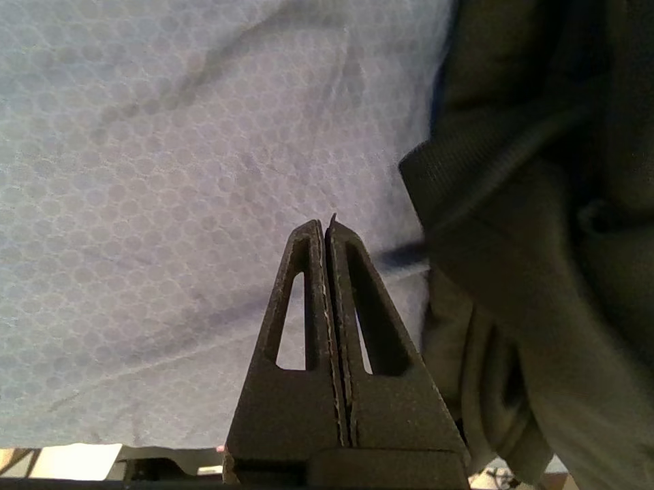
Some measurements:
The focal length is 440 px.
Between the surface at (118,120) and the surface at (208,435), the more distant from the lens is the surface at (208,435).
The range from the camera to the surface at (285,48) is 20 centimeters.
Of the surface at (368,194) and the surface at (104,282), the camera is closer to the surface at (104,282).
